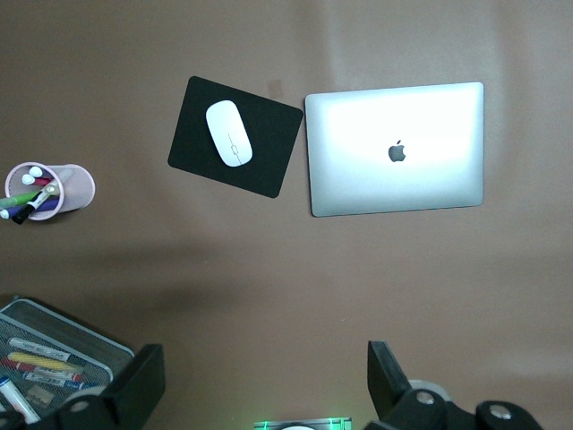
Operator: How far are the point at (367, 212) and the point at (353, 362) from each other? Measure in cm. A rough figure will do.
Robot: About 29 cm
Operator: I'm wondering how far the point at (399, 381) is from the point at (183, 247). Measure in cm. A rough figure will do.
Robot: About 57 cm
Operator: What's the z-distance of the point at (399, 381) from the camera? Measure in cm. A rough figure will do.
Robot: About 12 cm
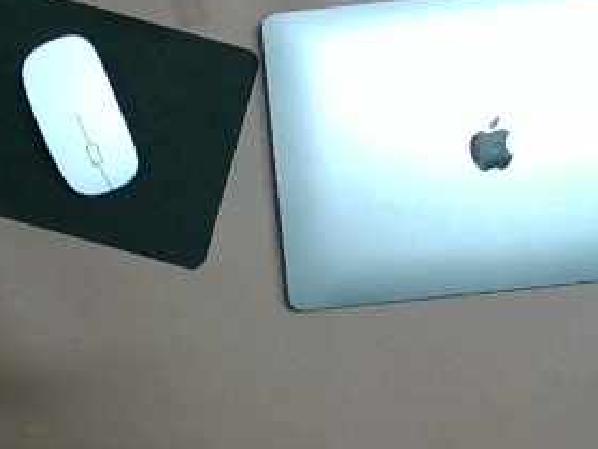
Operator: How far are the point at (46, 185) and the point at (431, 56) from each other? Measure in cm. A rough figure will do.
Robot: About 29 cm
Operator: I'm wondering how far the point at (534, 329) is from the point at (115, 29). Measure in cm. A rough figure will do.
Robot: About 37 cm
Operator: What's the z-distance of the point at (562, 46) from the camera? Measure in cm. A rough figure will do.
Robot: About 61 cm
